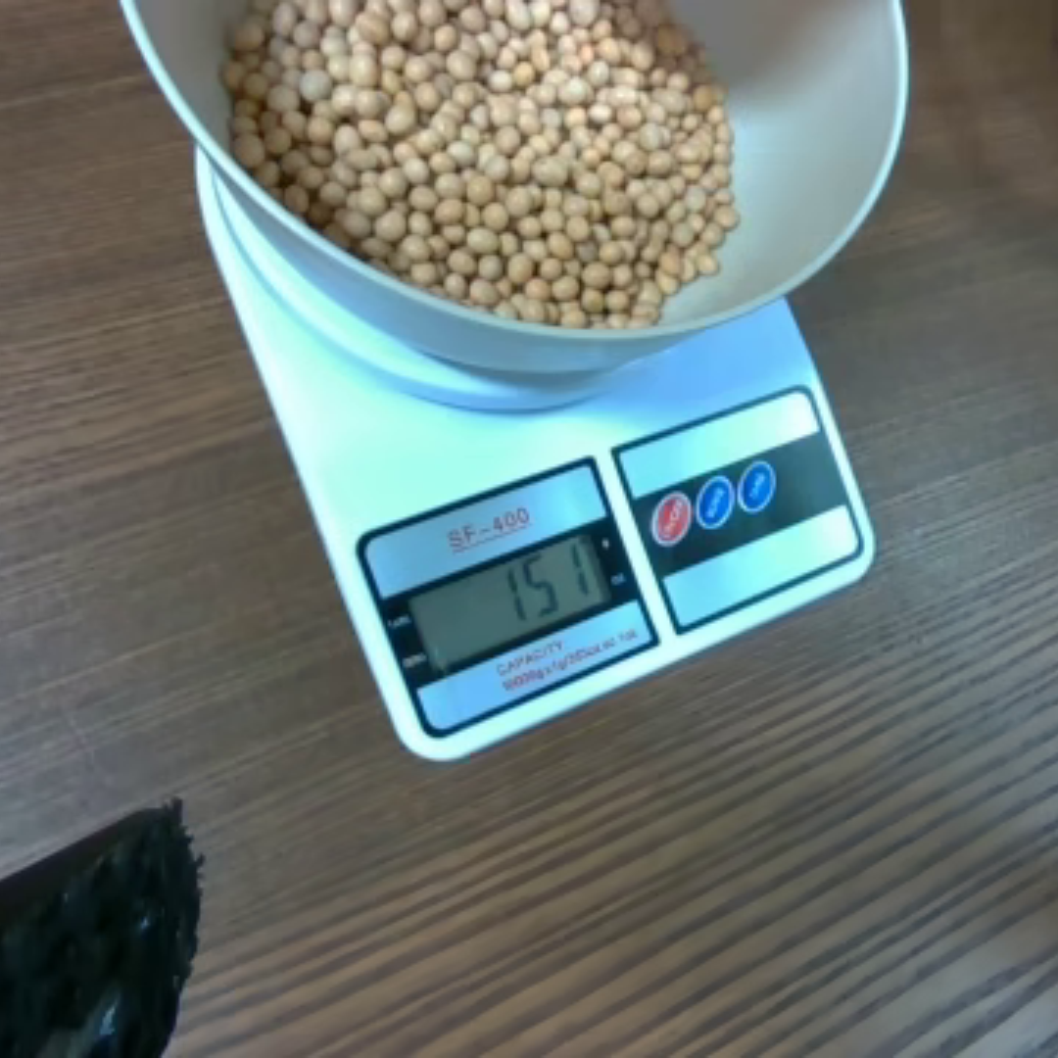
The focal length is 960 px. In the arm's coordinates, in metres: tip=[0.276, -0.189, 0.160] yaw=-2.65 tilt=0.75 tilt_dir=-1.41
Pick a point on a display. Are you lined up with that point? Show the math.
Display: pixel (518, 598)
Going straight down, the gripper lands at: (467, 802)
Error right in the image: about 0.008 m
Error up in the image: about 0.053 m
Image right, in the arm's axes = (cos(yaw), sin(yaw)) = (cos(-2.65), sin(-2.65)) = (-0.882, -0.472)
Image up, in the arm's axes = (-sin(yaw), cos(yaw)) = (0.472, -0.882)
Move = error right * image right + error up * image up = 0.008 * (-0.882, -0.472) + 0.053 * (0.472, -0.882) = (0.018, -0.051) m
Goal = tip + move = (0.276, -0.189) + (0.018, -0.051) = (0.294, -0.240) m
Distance to move = sqrt(0.018^2 + (-0.051)^2) = 0.054 m
Lined up (within 0.02 m)? 0.054 >= 0.02, so no
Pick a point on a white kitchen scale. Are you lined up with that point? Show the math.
White kitchen scale: pixel (583, 518)
Going straight down, the gripper lands at: (467, 802)
Error right in the image: about 0.024 m
Error up in the image: about 0.076 m
Image right, in the arm's axes = (cos(yaw), sin(yaw)) = (cos(-2.65), sin(-2.65)) = (-0.882, -0.472)
Image up, in the arm's axes = (-sin(yaw), cos(yaw)) = (0.472, -0.882)
Move = error right * image right + error up * image up = 0.024 * (-0.882, -0.472) + 0.076 * (0.472, -0.882) = (0.015, -0.078) m
Goal = tip + move = (0.276, -0.189) + (0.015, -0.078) = (0.291, -0.267) m
Distance to move = sqrt(0.015^2 + (-0.078)^2) = 0.079 m
Lined up (within 0.02 m)? 0.079 >= 0.02, so no
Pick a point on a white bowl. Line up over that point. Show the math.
White bowl: pixel (806, 54)
Going straight down, the gripper lands at: (467, 802)
Error right in the image: about 0.068 m
Error up in the image: about 0.192 m
Image right, in the arm's axes = (cos(yaw), sin(yaw)) = (cos(-2.65), sin(-2.65)) = (-0.882, -0.472)
Image up, in the arm's axes = (-sin(yaw), cos(yaw)) = (0.472, -0.882)
Move = error right * image right + error up * image up = 0.068 * (-0.882, -0.472) + 0.192 * (0.472, -0.882) = (0.031, -0.201) m
Goal = tip + move = (0.276, -0.189) + (0.031, -0.201) = (0.307, -0.390) m
Distance to move = sqrt(0.031^2 + (-0.201)^2) = 0.203 m
Already lined up (within 0.02 m)? 0.203 >= 0.02, so no
